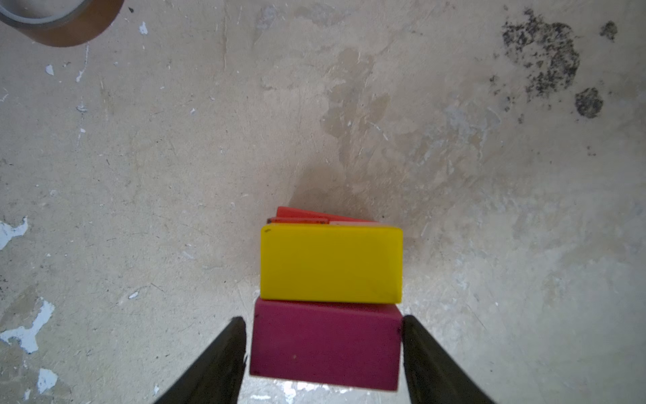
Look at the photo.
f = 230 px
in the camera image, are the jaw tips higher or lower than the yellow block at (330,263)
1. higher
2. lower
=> 2.
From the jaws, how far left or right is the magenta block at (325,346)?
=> right: 0.2 cm
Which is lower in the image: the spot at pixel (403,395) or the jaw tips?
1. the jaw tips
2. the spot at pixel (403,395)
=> 2.
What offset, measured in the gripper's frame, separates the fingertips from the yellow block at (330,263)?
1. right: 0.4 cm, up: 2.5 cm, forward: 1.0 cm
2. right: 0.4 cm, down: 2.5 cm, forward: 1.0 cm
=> 1.
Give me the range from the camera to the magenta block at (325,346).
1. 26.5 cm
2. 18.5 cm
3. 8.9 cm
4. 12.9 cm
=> 3.
